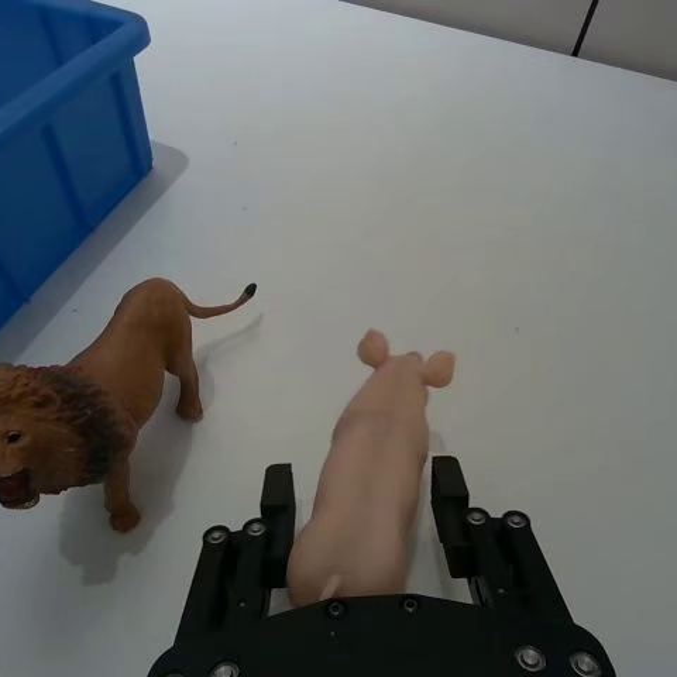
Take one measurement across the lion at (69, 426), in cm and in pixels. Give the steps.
True span ≈ 7.6 cm
Opposite edges: (20, 508), (159, 278)
Apparent span = sqrt((159 - 20)^2 + (508 - 278)^2) = 269 px
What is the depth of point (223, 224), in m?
0.263
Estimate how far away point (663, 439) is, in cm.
21.0
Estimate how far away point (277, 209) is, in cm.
27.4
